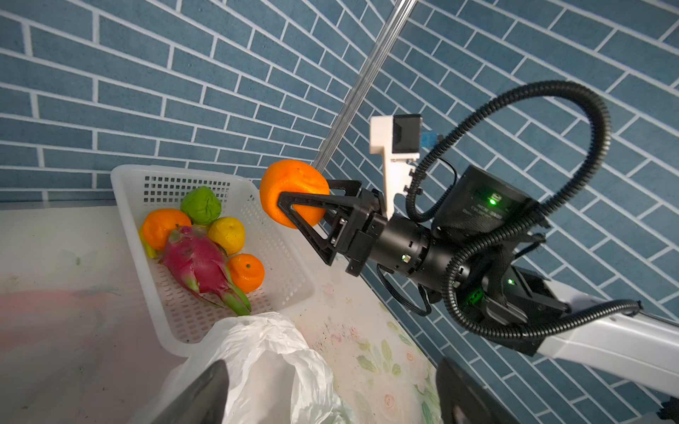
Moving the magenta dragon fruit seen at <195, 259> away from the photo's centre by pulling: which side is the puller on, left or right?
Left
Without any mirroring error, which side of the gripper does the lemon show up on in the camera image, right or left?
Left
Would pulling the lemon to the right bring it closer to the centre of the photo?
Yes
